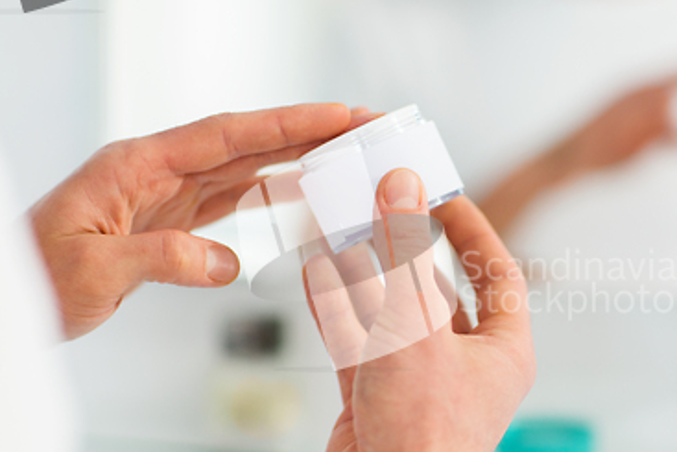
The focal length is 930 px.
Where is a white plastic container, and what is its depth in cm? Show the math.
Location: (366, 168)
Opposite edges: (310, 205), (441, 139)
Apparent span = √((441 - 310)² + (205 - 139)²) = 147 px
Actual span ≈ 5.6 cm
Depth = focal length × actual span / apparent span = 930 × 5.6 / 147 = 35.4 cm
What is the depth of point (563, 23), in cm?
50.2
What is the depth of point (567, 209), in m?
0.514
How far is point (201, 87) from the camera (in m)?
0.524
